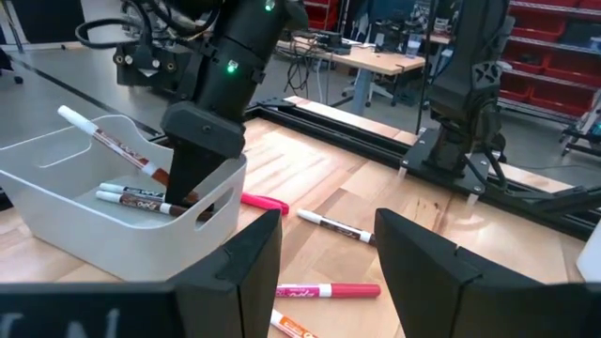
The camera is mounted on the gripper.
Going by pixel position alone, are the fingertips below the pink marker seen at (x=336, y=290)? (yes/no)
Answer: no
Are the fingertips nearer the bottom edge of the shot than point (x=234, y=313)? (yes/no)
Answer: no
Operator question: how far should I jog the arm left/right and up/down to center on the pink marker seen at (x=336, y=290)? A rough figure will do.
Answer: right: 2 centimeters; down: 14 centimeters
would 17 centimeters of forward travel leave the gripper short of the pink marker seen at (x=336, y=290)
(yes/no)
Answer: no
